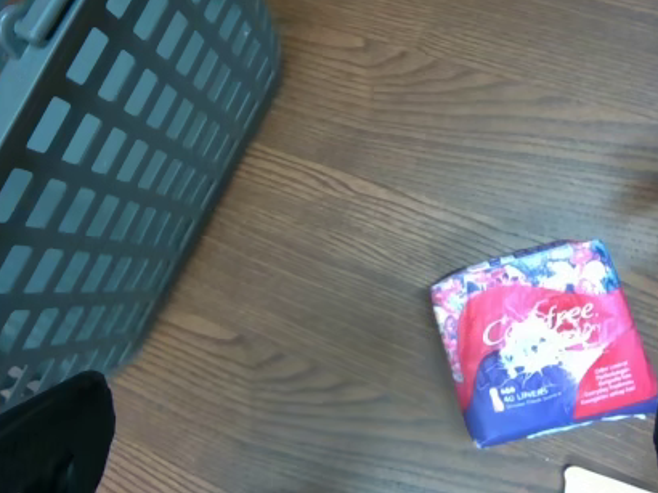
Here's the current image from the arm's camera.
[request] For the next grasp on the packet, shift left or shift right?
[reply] right
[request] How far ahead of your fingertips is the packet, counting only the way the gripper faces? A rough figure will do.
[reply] approximately 22 centimetres
